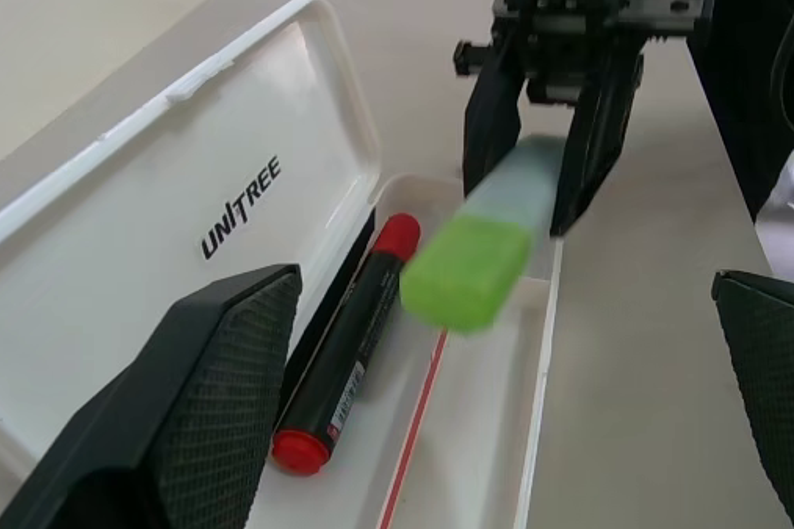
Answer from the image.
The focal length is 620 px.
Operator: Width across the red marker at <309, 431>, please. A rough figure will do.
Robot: I'd estimate 0.02 metres.
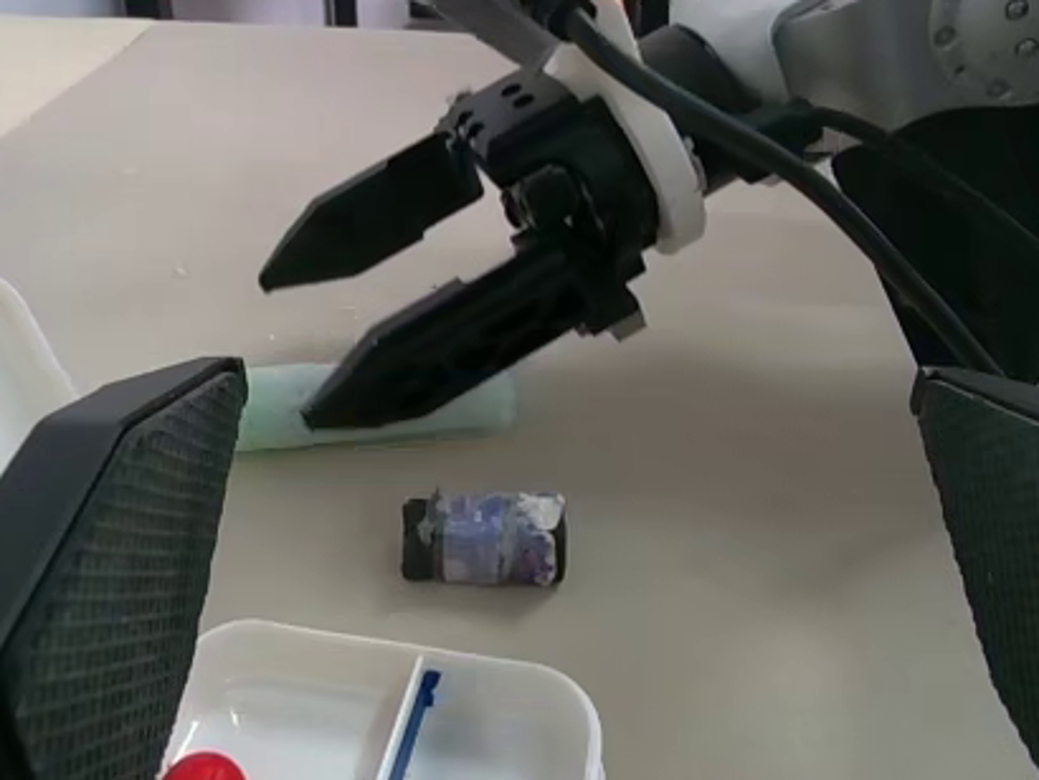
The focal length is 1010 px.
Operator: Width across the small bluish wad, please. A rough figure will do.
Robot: I'd estimate 0.02 metres.
